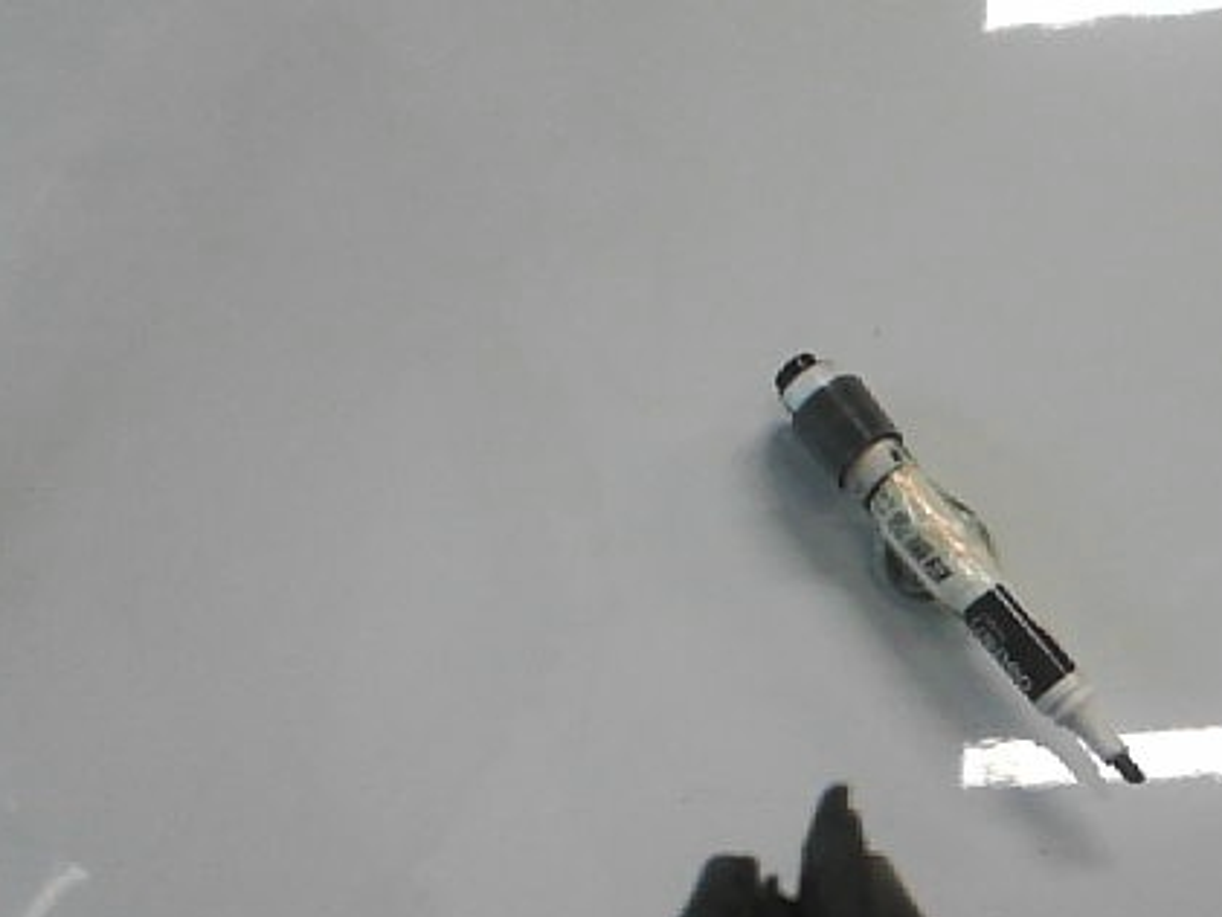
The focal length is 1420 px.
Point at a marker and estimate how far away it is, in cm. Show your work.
Pixel: (843, 428)
Endpoints: (790, 360), (1129, 781)
Apparent size = √((1129 − 790)² + (781 − 360)²) = 541 px
Physical size ≈ 13.8 cm
Distance from the camera = focal length × physical size ÷ apparent size = 1420 × 13.8 ÷ 541 = 36.2 cm
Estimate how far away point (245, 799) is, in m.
0.377
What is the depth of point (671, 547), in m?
0.385
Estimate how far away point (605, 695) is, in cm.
37.8
